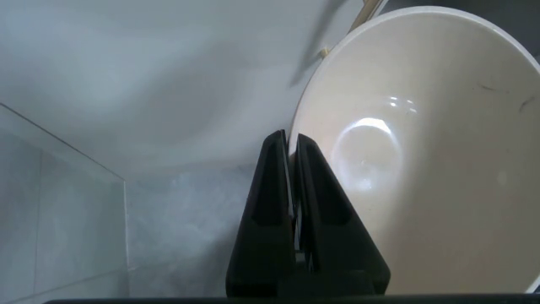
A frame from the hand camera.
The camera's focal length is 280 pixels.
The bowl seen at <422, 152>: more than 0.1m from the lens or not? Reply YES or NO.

YES.

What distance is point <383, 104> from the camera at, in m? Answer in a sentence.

In camera coordinates, point <383, 104> has a depth of 0.18m.

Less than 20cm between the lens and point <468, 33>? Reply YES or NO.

YES.

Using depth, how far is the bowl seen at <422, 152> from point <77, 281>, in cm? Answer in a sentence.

The Euclidean distance from the bowl seen at <422, 152> to point <77, 281> measures 58cm.

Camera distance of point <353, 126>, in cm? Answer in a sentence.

Along the camera's viewing axis, point <353, 126> is 18cm out.

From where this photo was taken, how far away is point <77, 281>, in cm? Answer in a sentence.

In camera coordinates, point <77, 281> has a depth of 48cm.

